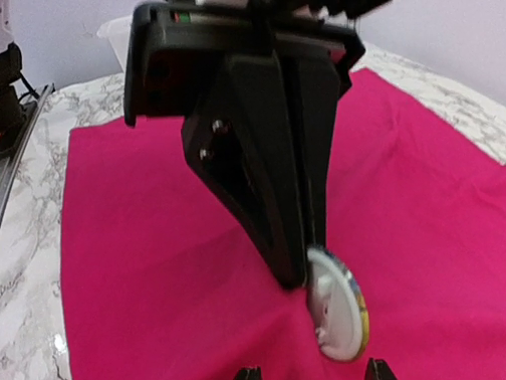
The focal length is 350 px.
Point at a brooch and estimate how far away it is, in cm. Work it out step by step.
Pixel: (336, 315)
Opposite edges: (321, 247), (351, 360)
Apparent size = √((351 − 321)² + (360 − 247)²) = 117 px
True size ≈ 3.8 cm
Distance = focal length × true size ÷ apparent size = 350 × 3.8 ÷ 117 = 11.4 cm
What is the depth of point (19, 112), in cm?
39.6
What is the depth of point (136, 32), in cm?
9.8
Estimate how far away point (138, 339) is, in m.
0.175
